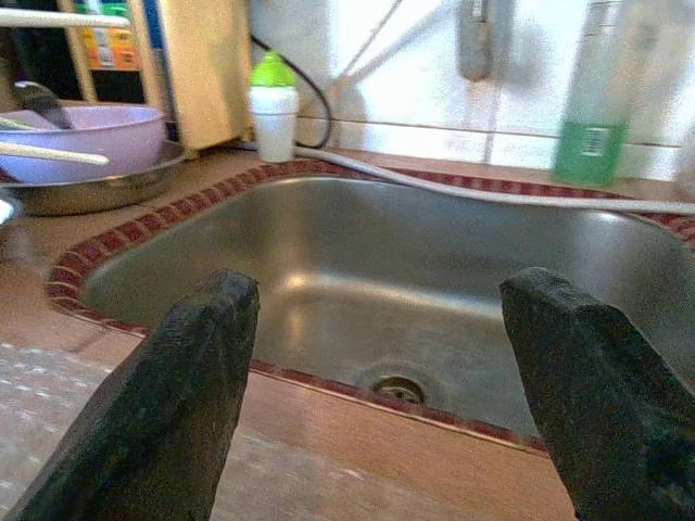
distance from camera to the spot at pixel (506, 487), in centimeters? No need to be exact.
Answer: ~13 centimeters
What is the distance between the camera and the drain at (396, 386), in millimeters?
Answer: ~404 millimeters
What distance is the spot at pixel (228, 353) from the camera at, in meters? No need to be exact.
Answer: ~0.08 meters
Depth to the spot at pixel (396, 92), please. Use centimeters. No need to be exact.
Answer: ~51 centimeters
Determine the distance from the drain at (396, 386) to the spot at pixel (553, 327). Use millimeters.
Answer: ~342 millimeters
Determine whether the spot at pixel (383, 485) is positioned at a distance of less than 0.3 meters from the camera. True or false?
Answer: True
